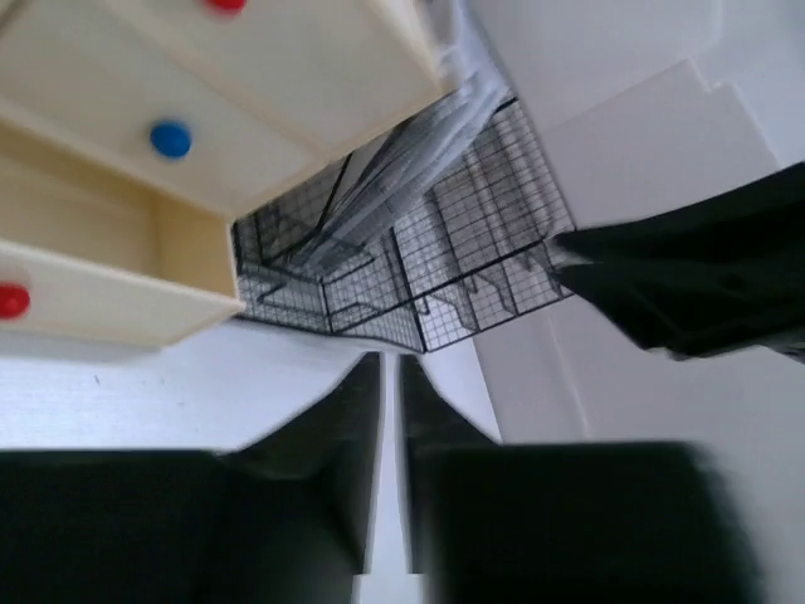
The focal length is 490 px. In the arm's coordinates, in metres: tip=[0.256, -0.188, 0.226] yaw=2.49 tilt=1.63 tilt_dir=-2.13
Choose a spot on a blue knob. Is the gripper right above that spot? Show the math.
Blue knob: at (171, 139)
Spot straight below the gripper: (18, 524)
Error right in the picture ≈ -0.067 m, ignoring height (the point only appears right of the landing spot because of the viewpoint)
Error up in the picture ≈ 0.136 m
Picture right, in the arm's axes = (cos(yaw), sin(yaw)) = (cos(2.49), sin(2.49)) = (-0.795, 0.606)
Picture up, in the arm's axes = (-sin(yaw), cos(yaw)) = (-0.606, -0.795)
Move = error right · picture right + error up · picture up = -0.067 · (-0.795, 0.606) + 0.136 · (-0.606, -0.795) = (-0.029, -0.149) m
Target = tip + move = (0.256, -0.188) + (-0.029, -0.149) = (0.227, -0.337) m
Length of the move = √((-0.029)² + (-0.149)²) = 0.152 m
Lined up (within 0.02 m)? 0.152 ≥ 0.02, so no
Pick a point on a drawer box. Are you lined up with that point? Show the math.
Drawer box: at (98, 242)
Spot straight below the gripper: (18, 524)
Error right in the picture ≈ -0.046 m, ignoring height (the point only appears right of the landing spot because of the viewpoint)
Error up in the picture ≈ 0.165 m
Picture right, in the arm's axes = (cos(yaw), sin(yaw)) = (cos(2.49), sin(2.49)) = (-0.795, 0.606)
Picture up, in the arm's axes = (-sin(yaw), cos(yaw)) = (-0.606, -0.795)
Move = error right · picture right + error up · picture up = -0.046 · (-0.795, 0.606) + 0.165 · (-0.606, -0.795) = (-0.063, -0.159) m
Target = tip + move = (0.256, -0.188) + (-0.063, -0.159) = (0.193, -0.347) m
Length of the move = √((-0.063)² + (-0.159)²) = 0.171 m
Lined up (within 0.02 m)? 0.171 ≥ 0.02, so no
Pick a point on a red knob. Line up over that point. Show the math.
Red knob: at (15, 301)
Spot straight below the gripper: (18, 524)
Error right in the picture ≈ -0.066 m
Error up in the picture ≈ 0.068 m
Picture right, in the arm's axes = (cos(yaw), sin(yaw)) = (cos(2.49), sin(2.49)) = (-0.795, 0.606)
Picture up, in the arm's axes = (-sin(yaw), cos(yaw)) = (-0.606, -0.795)
Move = error right · picture right + error up · picture up = -0.066 · (-0.795, 0.606) + 0.068 · (-0.606, -0.795) = (0.011, -0.094) m
Target = tip + move = (0.256, -0.188) + (0.011, -0.094) = (0.267, -0.282) m
Length of the move = √(0.011² + (-0.094)²) = 0.095 m
Lined up to begin with (within 0.02 m)? 0.095 ≥ 0.02, so no
